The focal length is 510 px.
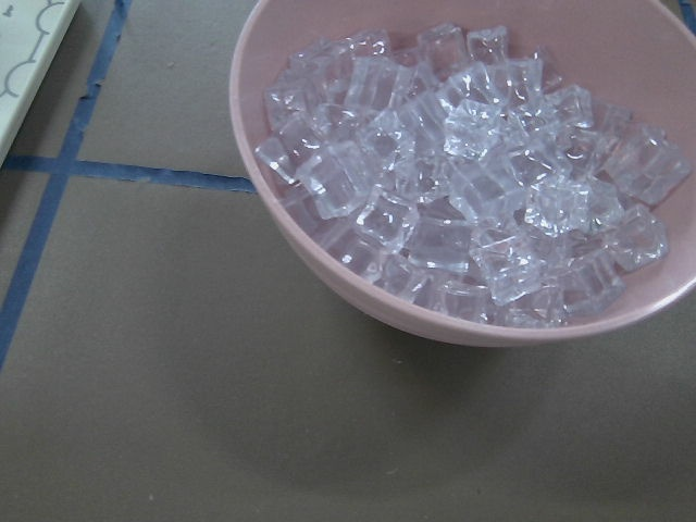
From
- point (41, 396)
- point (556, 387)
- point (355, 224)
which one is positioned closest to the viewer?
point (355, 224)

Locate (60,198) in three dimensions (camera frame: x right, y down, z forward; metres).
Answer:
(-0.153, -0.035, 0.268)

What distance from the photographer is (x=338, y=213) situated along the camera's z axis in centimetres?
20.2

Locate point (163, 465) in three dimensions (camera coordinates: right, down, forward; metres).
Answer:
(-0.080, 0.088, 0.220)

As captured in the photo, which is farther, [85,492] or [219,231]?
[219,231]

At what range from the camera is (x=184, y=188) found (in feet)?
0.907

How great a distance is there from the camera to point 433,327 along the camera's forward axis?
0.170 m

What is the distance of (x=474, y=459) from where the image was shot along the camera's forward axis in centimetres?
23.2

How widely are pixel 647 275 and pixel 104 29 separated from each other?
1.094ft

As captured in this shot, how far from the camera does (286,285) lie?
0.849 ft

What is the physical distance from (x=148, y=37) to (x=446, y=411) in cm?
28.5

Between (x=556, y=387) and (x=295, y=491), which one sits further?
(x=556, y=387)

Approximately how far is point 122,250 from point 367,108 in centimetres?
14.3

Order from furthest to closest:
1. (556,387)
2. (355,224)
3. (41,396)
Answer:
(556,387) → (41,396) → (355,224)

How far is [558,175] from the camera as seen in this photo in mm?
226

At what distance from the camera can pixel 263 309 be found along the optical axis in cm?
25.3

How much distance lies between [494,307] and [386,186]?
66 millimetres

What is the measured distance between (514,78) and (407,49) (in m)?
0.057

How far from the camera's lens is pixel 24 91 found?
0.924ft

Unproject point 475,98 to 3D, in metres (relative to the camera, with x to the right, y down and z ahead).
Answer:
(0.060, -0.078, 0.239)

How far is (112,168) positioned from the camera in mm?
278

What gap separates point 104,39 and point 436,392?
0.948ft

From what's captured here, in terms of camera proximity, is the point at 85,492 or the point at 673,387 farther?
the point at 673,387
